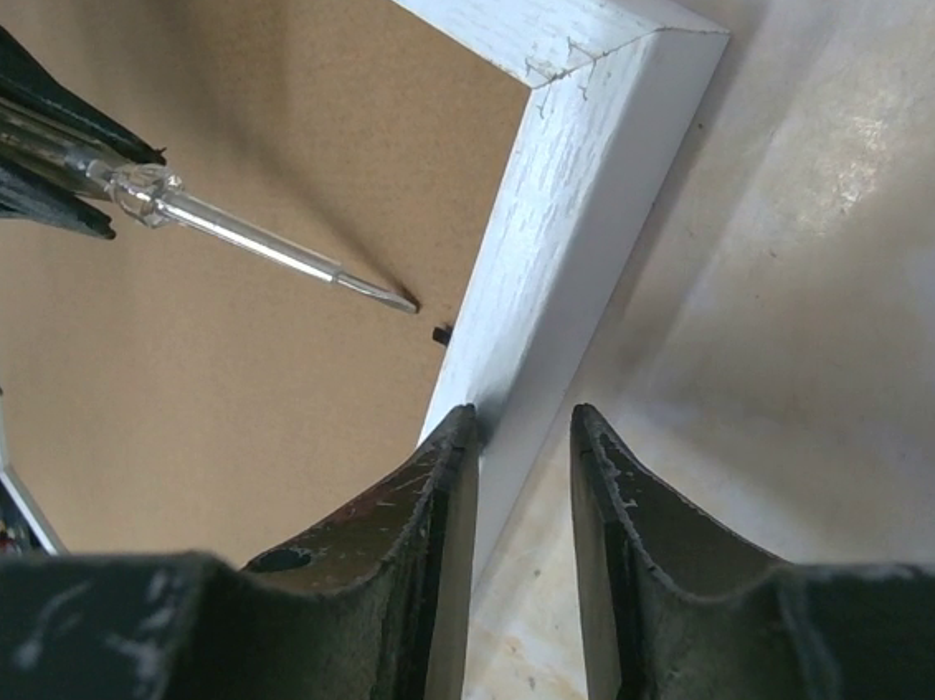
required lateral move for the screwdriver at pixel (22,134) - left
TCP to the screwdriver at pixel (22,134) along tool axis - 0.054 meters
